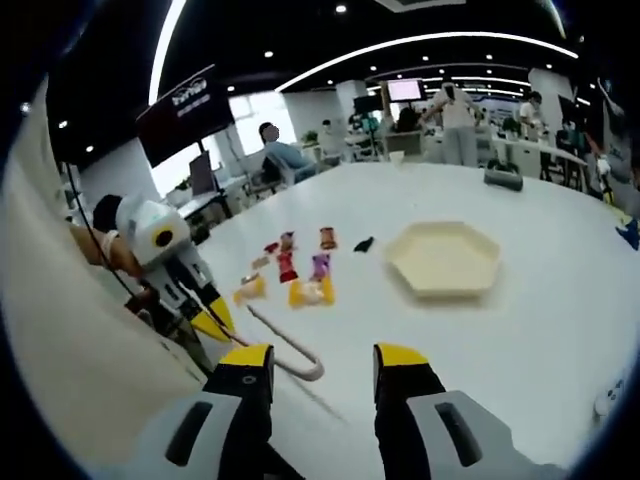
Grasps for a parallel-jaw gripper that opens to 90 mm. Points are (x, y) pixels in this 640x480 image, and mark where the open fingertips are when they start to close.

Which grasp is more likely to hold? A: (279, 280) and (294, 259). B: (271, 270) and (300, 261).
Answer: B

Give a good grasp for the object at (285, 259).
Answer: [[275, 268], [296, 261]]

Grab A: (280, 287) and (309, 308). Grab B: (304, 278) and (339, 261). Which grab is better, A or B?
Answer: B

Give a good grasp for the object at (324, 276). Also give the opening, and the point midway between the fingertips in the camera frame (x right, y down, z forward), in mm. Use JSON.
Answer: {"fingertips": [[306, 274], [339, 270]], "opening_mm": 65, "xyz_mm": [-2, 46, 398]}

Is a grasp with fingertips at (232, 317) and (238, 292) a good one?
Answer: No

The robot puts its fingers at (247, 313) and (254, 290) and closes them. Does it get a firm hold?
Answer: No

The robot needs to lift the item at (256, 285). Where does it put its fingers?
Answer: [[258, 299], [264, 277]]

